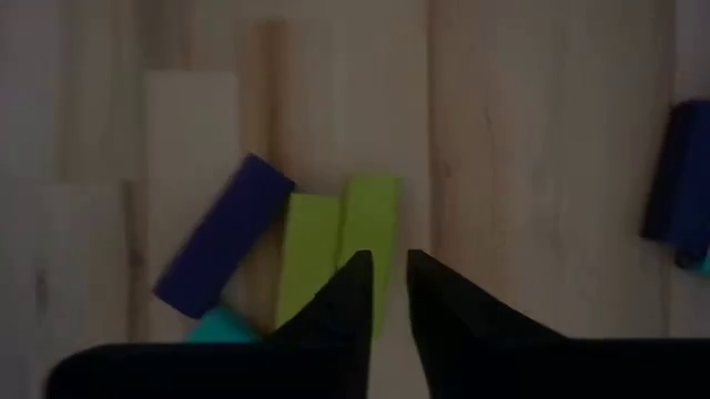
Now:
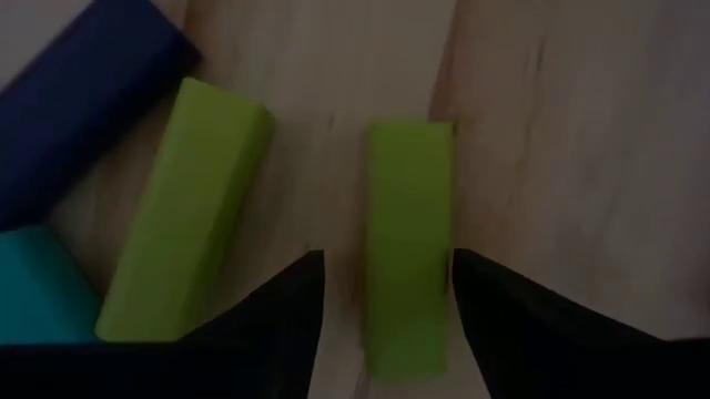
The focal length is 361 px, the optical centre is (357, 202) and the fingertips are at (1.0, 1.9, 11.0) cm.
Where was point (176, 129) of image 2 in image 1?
[295, 226]
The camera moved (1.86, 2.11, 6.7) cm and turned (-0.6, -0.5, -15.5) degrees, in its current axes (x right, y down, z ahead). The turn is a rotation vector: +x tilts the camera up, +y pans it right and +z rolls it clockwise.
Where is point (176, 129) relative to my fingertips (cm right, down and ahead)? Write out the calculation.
Same point in image 1: (295, 226)
Lens distortion: small
With the camera's turn undone = (295, 226) rotated by (0.6, 0.5, 15.5) degrees = (295, 205)
Disparity in x = 295 - 176 = 119 px
Pixels from centre = 295 - 357 = -62 px
Depth = (focal length * move right - pixels from centre * move ahead) / disparity = (361 * 1.86 - (-62) * 6.7) / 119 = (671.46 - (-415.4)) / 119 = 1086.86 / 119 = 9.1 cm
Right of the camera = (x - centre x) * depth / focal length = (176 - 357) * 9.1 / 361 = -4.6 cm
Down from the camera = (y - centre y) * depth / focal length = (129 - 202) * 9.1 / 361 = -1.8 cm
Offset = (right, down, depth) - fingertips = (-4.6, -1.8, 9.1) - (1.0, 1.9, 11.0) = (-5.6, -3.7, -1.9) cm
Would closing now pinch that exact spot? no
